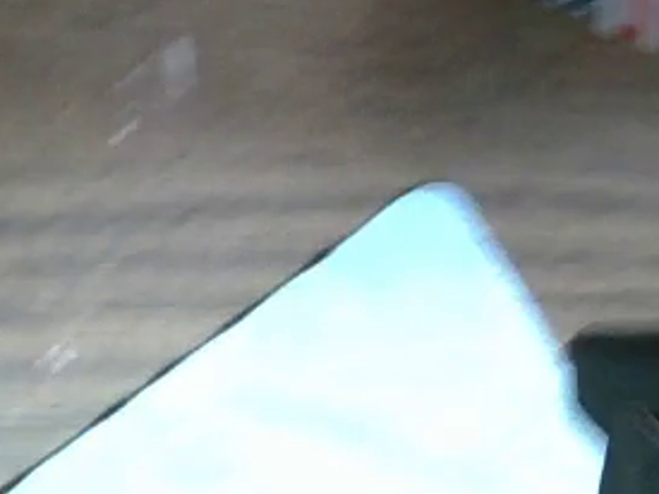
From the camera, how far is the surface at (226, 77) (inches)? About 7.7 inches.
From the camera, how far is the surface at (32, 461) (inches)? About 7.5 inches.
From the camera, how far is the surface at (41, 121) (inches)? About 7.2 inches.
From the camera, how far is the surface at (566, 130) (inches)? About 9.0 inches.
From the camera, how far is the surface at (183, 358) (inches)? About 7.8 inches.
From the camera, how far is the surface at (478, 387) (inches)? About 8.9 inches.
